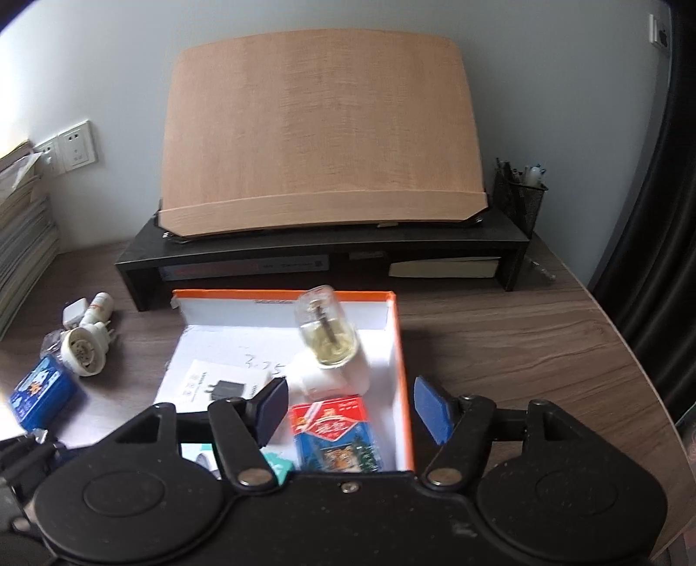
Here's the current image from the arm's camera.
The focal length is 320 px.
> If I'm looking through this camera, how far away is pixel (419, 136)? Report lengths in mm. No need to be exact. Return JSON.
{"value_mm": 333}
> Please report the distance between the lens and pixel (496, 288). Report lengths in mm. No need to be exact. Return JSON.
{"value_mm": 380}
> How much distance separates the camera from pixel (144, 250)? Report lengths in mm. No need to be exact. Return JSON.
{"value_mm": 319}
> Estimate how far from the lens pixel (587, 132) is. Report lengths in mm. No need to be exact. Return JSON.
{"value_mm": 426}
